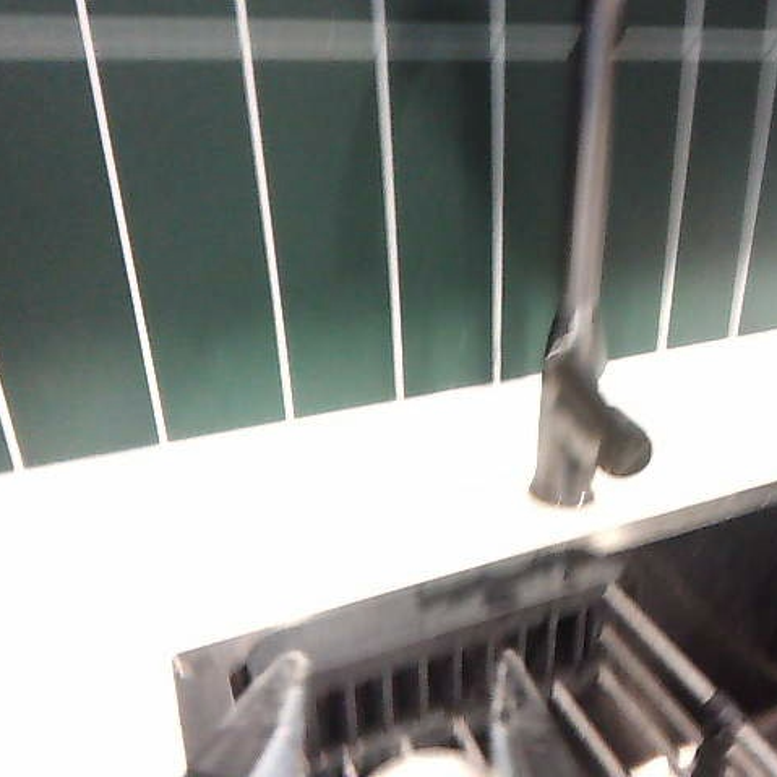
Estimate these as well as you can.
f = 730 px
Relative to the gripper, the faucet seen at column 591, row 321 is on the right.
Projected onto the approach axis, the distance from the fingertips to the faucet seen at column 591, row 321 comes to 0.355 m.
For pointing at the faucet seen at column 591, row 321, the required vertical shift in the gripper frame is down.
